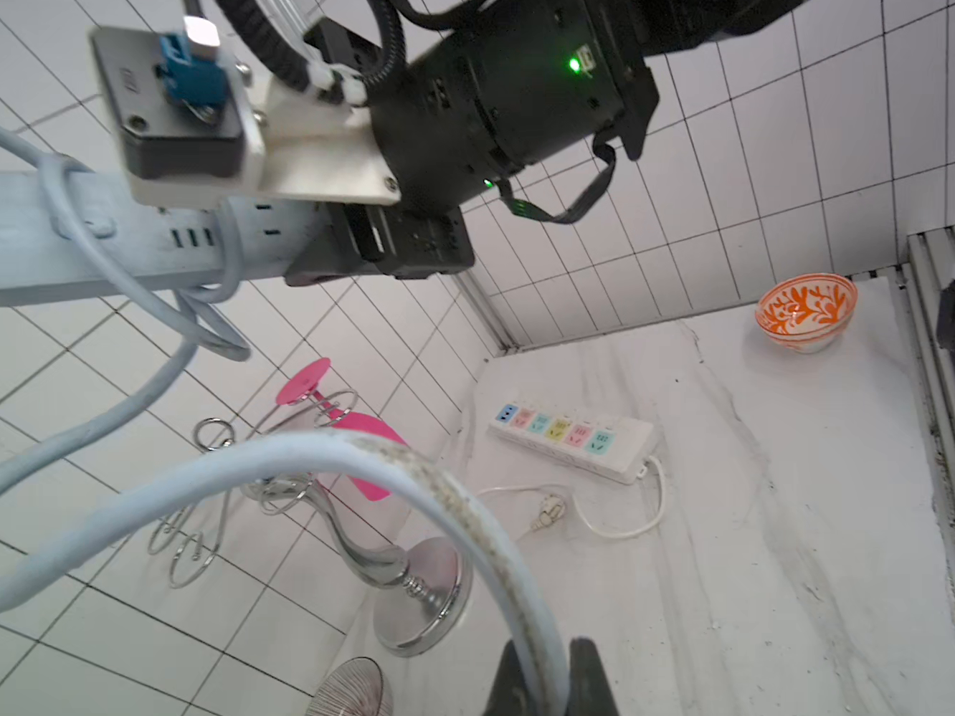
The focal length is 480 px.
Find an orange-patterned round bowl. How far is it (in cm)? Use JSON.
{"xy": [804, 312], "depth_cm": 62.9}
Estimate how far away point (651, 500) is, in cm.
58.1
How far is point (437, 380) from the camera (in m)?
0.884
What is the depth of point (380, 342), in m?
0.790
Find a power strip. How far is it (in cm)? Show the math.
Pixel: (604, 444)
Edge pixels: (563, 462), (580, 409)
Apparent size = √((580 − 563)² + (462 − 409)²) = 56 px
True size ≈ 7.5 cm
Distance from the camera = focal length × true size / apparent size = 480 × 7.5 / 56 = 64.3 cm
